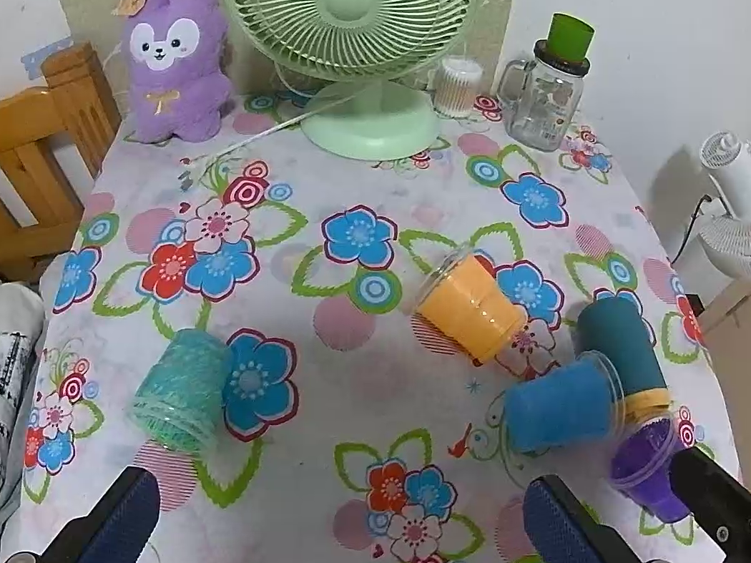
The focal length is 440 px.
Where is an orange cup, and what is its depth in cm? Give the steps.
Location: (463, 300)
Edges: (444, 333), (495, 281)
Size in the image = √((495 - 444)² + (333 - 281)²) = 73 px
Physical size ≈ 5.8 cm
Depth = focal length · physical size / size in the image = 440 · 5.8 / 73 = 35.0 cm
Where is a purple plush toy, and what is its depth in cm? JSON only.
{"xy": [173, 38], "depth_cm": 39.0}
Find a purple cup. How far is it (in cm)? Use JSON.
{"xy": [649, 435], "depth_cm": 30.4}
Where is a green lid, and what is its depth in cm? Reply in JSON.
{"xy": [570, 38], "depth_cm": 36.0}
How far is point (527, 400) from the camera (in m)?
0.299
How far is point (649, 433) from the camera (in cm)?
30.5
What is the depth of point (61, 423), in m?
0.337
